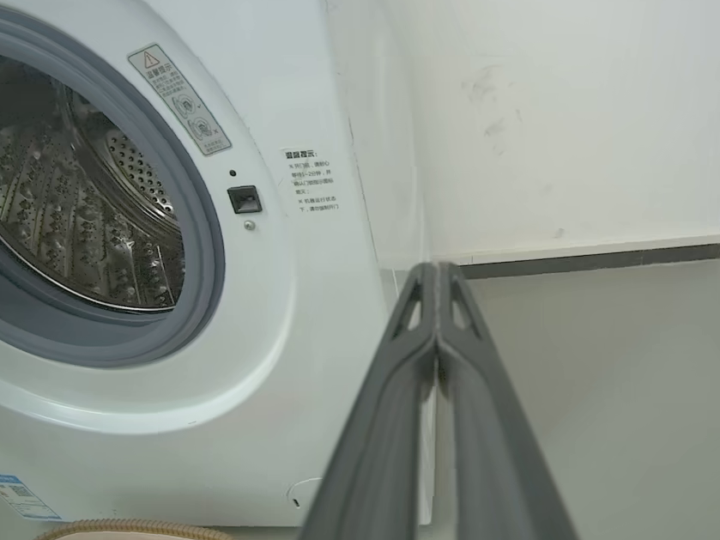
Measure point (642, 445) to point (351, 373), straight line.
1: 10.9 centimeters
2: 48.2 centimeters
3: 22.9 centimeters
2: 48.2 centimeters
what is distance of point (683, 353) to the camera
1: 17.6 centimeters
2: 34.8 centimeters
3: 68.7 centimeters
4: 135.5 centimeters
3: 68.7 centimeters
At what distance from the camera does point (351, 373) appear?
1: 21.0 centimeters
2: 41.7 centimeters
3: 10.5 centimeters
2: 41.7 centimeters
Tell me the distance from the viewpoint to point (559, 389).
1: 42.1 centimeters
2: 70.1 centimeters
2: 70.1 centimeters
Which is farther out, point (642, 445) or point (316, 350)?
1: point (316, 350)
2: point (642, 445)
2: point (642, 445)
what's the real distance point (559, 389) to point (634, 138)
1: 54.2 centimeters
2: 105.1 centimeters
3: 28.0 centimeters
1: 54.2 centimeters
